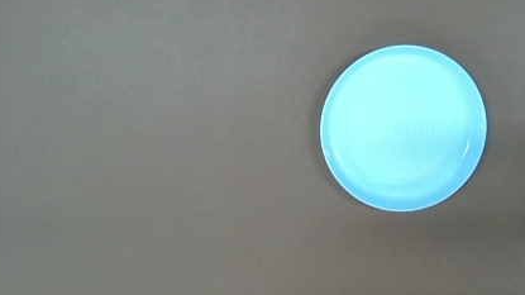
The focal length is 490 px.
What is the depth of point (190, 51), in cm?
55.3
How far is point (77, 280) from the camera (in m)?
0.61
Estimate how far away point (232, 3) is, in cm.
54.2
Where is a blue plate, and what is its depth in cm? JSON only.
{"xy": [402, 128], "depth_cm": 56.4}
